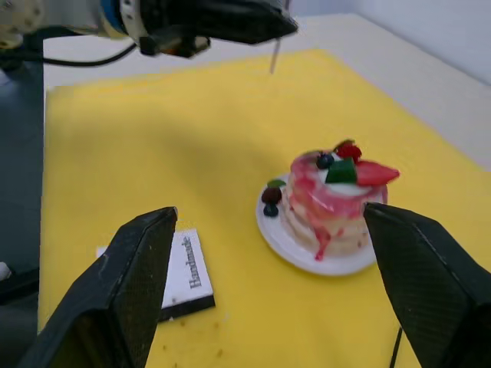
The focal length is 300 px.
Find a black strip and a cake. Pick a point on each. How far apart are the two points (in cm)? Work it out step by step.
Black strip: pixel (195, 306), depth: about 23.0 cm
Cake: pixel (327, 187), depth: about 23.8 cm
Difference across the image: about 13.9 cm
Depth difference = 23.8 - 23.0 = 0.8 cm
Distance = sqrt(difference across the image^2 + depth difference^2) = sqrt(13.9^2 + 0.8^2) = 13.9 cm
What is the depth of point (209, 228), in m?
0.29
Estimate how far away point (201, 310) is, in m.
0.23
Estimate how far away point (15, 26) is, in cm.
24.0
